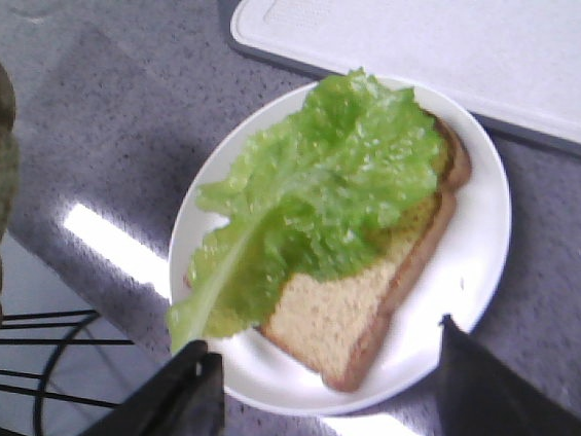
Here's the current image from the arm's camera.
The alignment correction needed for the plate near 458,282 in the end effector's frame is 0.06 meters to the right and 0.03 meters down.
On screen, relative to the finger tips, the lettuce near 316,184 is higher.
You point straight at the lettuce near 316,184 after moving 0.00 meters to the left and 0.01 meters up.
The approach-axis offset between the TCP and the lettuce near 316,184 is 0.13 meters.
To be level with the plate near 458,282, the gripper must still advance 0.11 meters.
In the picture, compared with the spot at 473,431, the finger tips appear higher.
